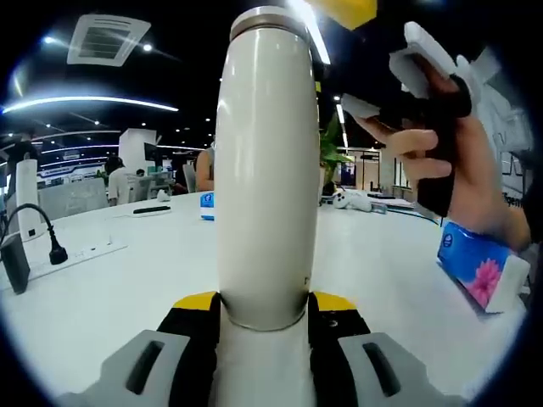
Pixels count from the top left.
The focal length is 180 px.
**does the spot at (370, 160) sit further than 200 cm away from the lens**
yes

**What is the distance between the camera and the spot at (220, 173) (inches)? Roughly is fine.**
about 4 in

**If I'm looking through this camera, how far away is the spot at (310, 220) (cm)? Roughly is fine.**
about 10 cm

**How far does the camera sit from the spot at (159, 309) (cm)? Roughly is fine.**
about 11 cm

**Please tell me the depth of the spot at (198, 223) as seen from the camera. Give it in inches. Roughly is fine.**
about 15 in

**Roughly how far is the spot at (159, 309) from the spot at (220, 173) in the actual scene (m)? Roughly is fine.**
about 0.12 m

